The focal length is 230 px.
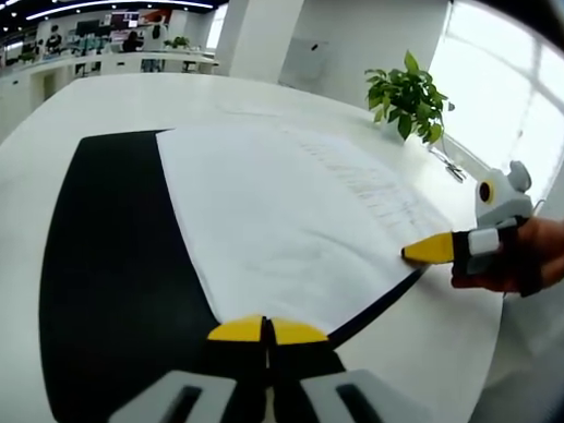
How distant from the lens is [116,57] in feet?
4.269

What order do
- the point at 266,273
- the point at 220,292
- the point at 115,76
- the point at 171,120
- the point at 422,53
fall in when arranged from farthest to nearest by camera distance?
the point at 422,53
the point at 115,76
the point at 171,120
the point at 266,273
the point at 220,292

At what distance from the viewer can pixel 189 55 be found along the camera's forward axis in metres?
2.123

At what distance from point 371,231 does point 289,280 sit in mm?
110

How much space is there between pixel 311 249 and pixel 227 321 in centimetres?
8.6

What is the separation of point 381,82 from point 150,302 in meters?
1.011

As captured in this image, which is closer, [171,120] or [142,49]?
[171,120]

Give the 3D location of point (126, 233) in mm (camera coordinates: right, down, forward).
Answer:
(-110, 16, 136)

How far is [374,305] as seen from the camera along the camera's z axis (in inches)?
6.15

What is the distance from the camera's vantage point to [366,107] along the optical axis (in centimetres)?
246.3

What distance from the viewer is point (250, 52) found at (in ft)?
7.529

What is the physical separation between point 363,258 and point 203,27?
7851 mm

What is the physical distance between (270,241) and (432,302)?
0.553ft

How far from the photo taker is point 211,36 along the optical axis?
501.3 centimetres

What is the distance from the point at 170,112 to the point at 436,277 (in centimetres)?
46.7

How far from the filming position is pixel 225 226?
0.563 ft

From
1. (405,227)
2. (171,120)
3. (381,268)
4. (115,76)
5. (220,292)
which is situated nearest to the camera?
(220,292)

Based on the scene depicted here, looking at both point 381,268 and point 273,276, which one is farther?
point 381,268

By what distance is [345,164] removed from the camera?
0.341m

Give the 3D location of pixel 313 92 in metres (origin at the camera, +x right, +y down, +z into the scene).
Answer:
(0.478, -1.707, 2.971)

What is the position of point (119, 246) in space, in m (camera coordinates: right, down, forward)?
(-0.109, 0.024, 0.126)

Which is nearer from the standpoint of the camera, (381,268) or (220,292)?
(220,292)

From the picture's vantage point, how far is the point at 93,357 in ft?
0.224
